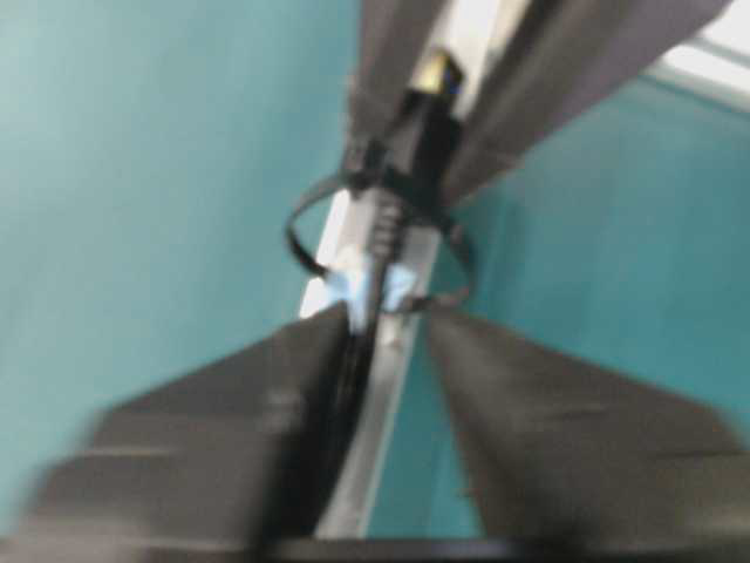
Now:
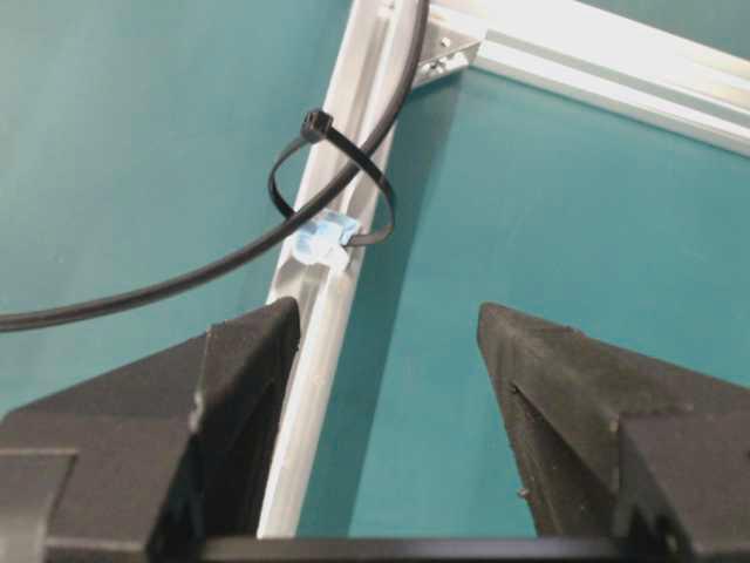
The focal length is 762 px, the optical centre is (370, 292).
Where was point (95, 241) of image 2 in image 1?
[45, 285]
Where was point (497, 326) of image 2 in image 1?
moved
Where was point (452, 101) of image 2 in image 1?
hidden
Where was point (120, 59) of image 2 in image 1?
[89, 30]
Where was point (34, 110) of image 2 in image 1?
out of view
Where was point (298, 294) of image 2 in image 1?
hidden
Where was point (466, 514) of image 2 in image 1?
out of view
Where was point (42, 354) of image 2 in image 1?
out of view
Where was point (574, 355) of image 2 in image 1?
on the gripper
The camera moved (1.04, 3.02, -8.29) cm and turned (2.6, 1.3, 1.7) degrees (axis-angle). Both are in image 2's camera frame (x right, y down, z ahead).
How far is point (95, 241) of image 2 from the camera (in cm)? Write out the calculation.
In image 1: (45, 285)
Lens distortion: small
Without the rotation = (45, 285) rotated by (-2.6, -1.3, -1.7) degrees = (25, 330)
Shift in y = 330 - 241 = 89 px
Pixels from centre = 330 - 292 = 38 px
Depth = (focal length * move down - pixels from centre * move ahead) / shift = (762 * 3.02 - 38 * (-8.29)) / 89 = (2301.24 - (-315.02)) / 89 = 2616.26 / 89 = 29.4 cm
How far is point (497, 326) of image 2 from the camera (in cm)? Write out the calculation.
In image 1: it moved, so can't triangulate
Depth ~ 13.8 cm
